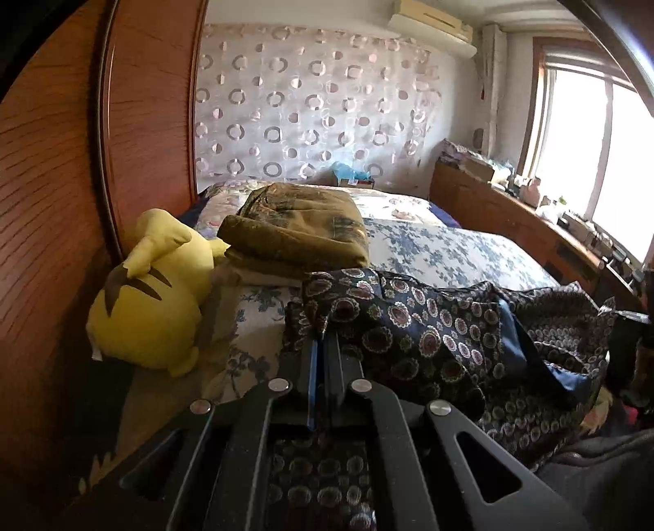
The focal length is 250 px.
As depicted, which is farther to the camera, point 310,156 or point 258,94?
point 310,156

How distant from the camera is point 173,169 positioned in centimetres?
87.2

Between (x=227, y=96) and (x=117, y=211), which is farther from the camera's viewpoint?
(x=227, y=96)

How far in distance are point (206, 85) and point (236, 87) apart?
262 mm

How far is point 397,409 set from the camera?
0.063 metres

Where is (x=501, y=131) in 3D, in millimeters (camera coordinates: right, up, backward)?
(1607, 1273, -1534)

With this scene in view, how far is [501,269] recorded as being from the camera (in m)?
0.392

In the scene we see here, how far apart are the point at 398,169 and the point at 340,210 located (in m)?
2.001

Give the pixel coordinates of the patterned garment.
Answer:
[429, 326]

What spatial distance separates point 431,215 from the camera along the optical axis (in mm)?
1352

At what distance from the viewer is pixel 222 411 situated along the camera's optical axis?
6.5 centimetres

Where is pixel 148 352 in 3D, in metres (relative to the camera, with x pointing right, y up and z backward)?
(-0.290, -0.132, -0.344)

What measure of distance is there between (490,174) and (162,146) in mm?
2018

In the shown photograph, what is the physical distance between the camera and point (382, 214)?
1237mm

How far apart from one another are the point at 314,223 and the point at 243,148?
1.856m

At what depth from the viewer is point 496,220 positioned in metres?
1.438

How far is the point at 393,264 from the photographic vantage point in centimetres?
35.4

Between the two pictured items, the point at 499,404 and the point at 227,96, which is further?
the point at 227,96
